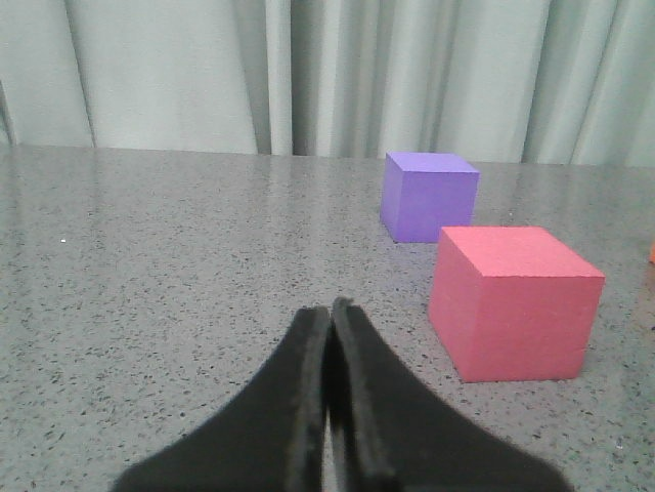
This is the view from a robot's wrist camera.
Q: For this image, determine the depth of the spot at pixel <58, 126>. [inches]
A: Around 23.9 inches.
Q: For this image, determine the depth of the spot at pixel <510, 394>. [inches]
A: Around 9.5 inches.
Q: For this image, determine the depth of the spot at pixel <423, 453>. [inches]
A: Around 2.4 inches.
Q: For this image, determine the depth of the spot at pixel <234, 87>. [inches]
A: Around 24.3 inches.
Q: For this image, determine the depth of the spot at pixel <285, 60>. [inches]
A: Around 24.1 inches.
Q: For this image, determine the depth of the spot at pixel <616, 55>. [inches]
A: Around 24.9 inches.
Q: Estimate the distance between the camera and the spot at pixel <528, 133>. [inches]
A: 27.0 inches from the camera.
